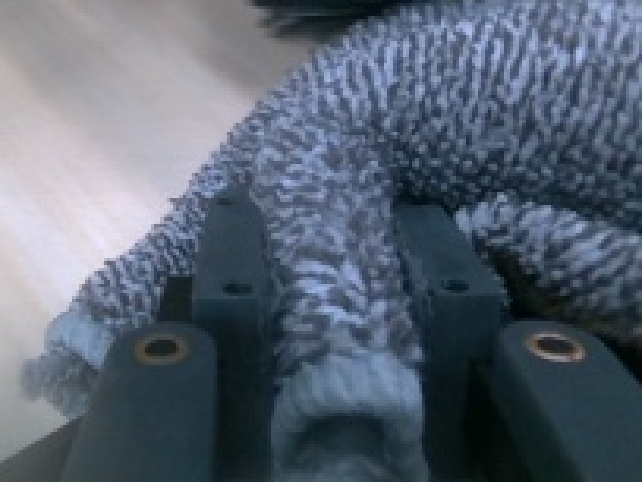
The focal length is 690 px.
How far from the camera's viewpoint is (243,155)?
101 mm

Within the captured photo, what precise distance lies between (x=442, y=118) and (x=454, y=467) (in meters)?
0.043

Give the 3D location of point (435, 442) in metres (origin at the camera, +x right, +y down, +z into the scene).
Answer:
(0.012, 0.022, 0.078)

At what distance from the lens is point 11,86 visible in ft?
0.492

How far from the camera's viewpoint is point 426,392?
0.077 meters

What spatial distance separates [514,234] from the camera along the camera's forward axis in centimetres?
9.0

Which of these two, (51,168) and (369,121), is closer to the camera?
(369,121)

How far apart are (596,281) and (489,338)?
17mm

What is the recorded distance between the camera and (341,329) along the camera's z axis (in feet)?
0.250

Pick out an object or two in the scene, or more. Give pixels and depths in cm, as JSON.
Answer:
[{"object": "nubbly grey knitted cloth", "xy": [599, 121], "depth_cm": 8.6}]

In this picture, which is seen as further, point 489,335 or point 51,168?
point 51,168

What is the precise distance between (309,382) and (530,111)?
0.044 meters

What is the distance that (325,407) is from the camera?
0.072 meters

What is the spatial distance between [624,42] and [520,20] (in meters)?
0.013

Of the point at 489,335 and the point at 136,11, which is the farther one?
the point at 136,11

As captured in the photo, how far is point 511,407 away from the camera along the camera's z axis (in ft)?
0.219

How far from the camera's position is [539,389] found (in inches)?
2.55

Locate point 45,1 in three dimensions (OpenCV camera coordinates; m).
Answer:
(-0.067, -0.058, 0.158)
